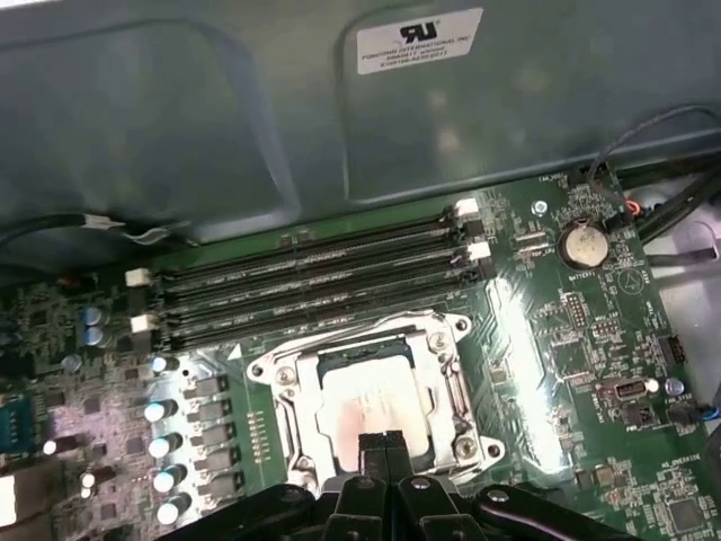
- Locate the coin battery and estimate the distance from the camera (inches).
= [581, 242], 8 inches
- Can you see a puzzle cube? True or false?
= false
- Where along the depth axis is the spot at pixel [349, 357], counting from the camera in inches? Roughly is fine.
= 8
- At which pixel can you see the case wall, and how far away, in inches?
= [227, 100], 5 inches
